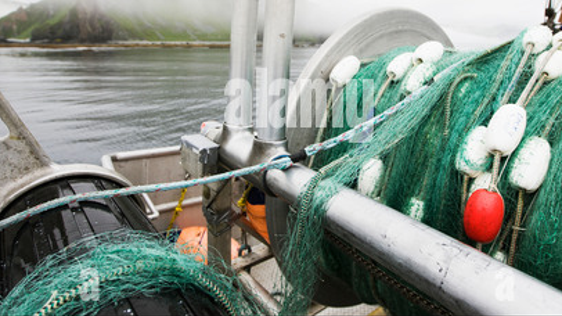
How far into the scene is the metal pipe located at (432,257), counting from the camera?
roughly 1.01 m
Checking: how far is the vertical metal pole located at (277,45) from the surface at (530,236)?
roughly 0.94 m
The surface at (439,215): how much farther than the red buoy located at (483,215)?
roughly 0.26 m
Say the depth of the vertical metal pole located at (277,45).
roughly 1.50 m
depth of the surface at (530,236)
roughly 1.20 m
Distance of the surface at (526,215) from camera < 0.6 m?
no
